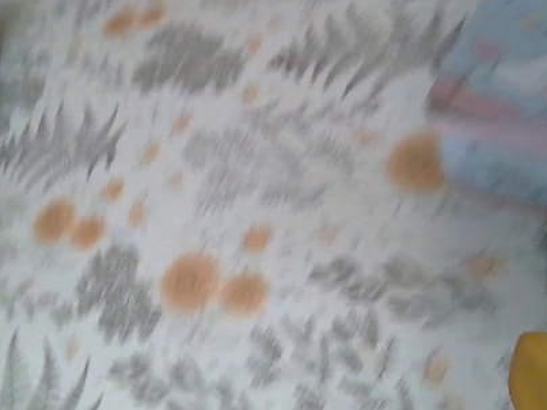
Along the viewing direction, how far away is point (155, 300)?
[A] 0.185 m [B] 0.360 m
B
Point (467, 67) or point (444, 52): which one is nearer the camera?
[A] point (467, 67) [B] point (444, 52)
A
Determine whether point (110, 148) is located at a distance greater than 0.3 m from the camera.
[A] No [B] Yes
B
Determine whether the table near (211, 175) is positioned at a distance of less than 0.3 m from the camera.
[A] No [B] Yes
A
How much distance lies between the table near (211, 175) and point (444, 52), point to point?
[A] 0.103 m [B] 0.054 m [C] 0.195 m
C
Point (239, 284) is how far from the camera?
[A] 0.346 m [B] 0.240 m
A
Need depth of point (383, 273) from the camera.
[A] 0.320 m [B] 0.154 m
A
Check whether the distance from the camera to point (126, 215) exceeds 0.3 m.
[A] Yes [B] No
A
